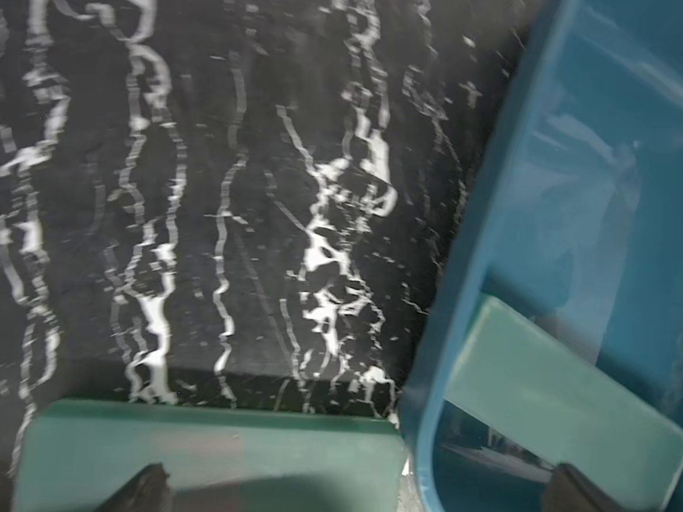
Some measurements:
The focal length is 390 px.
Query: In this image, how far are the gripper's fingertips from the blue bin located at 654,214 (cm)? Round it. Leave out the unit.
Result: 32
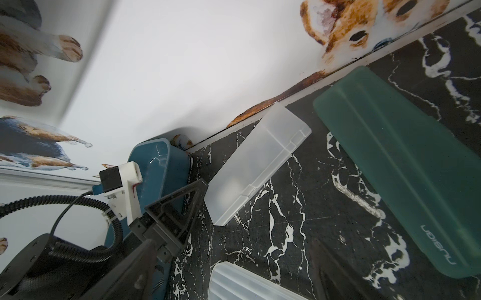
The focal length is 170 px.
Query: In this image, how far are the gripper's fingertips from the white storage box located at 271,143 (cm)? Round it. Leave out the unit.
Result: 18
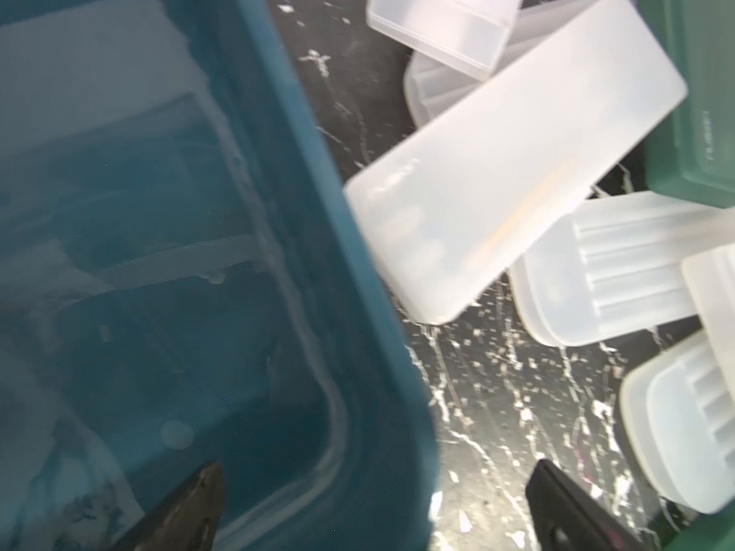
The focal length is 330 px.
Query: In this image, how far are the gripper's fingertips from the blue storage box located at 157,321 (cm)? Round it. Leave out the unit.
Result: 12
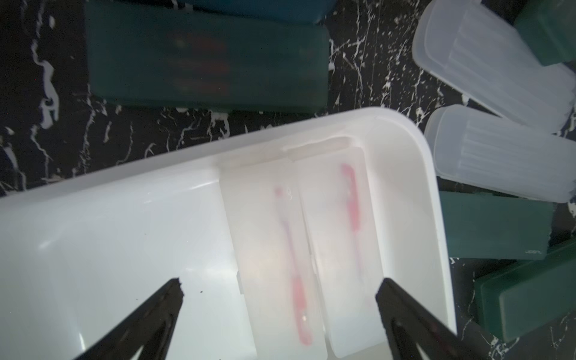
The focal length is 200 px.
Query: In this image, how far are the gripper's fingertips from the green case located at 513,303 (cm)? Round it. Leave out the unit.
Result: 32
